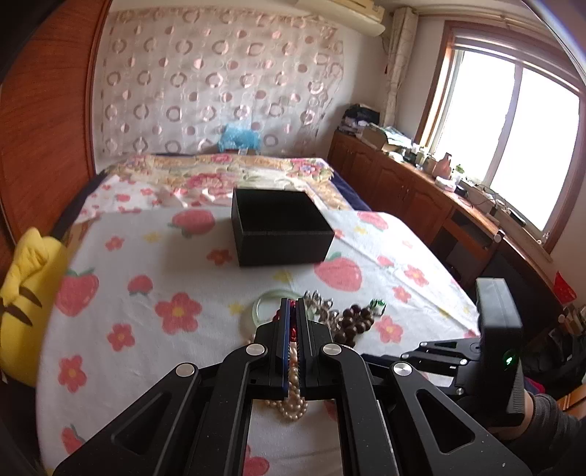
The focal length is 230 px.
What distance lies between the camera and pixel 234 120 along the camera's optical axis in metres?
1.80

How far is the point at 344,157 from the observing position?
6.838 ft

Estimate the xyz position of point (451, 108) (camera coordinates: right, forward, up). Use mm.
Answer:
(1438, 1360, 1283)

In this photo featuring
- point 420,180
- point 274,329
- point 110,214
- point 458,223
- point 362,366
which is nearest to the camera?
point 362,366

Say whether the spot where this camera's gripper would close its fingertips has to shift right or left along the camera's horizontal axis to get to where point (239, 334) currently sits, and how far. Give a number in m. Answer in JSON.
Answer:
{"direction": "left", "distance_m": 0.056}

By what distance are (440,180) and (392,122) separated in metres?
1.00

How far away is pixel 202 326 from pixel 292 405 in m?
0.12

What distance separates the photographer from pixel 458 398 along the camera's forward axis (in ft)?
0.37

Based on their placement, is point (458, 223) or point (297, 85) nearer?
point (458, 223)

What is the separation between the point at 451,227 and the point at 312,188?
0.91m

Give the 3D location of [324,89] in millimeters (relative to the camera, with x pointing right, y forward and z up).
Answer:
(307, 1774, 1552)

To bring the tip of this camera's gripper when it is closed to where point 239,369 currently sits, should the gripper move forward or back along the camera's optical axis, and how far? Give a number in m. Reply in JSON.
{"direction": "back", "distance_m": 0.066}

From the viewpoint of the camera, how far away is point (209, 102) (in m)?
1.57

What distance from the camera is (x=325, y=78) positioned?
5.592 ft

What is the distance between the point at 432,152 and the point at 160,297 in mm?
2277

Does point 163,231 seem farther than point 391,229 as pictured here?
No

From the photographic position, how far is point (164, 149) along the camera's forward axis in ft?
5.54

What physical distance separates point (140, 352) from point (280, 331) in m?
0.18

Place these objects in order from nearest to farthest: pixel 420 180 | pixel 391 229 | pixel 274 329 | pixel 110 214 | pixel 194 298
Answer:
1. pixel 274 329
2. pixel 194 298
3. pixel 110 214
4. pixel 391 229
5. pixel 420 180

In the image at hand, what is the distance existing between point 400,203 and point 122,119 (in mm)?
2450

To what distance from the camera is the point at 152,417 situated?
41 millimetres

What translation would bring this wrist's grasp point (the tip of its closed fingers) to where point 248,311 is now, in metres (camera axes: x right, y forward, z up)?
(-0.050, 0.116, -0.036)

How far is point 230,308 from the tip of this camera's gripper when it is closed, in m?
0.14

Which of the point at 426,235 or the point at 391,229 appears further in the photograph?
the point at 426,235

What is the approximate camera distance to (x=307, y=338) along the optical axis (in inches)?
3.36

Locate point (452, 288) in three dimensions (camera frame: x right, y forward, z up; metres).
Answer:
(0.320, 0.364, -0.079)

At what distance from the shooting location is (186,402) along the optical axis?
0.05m
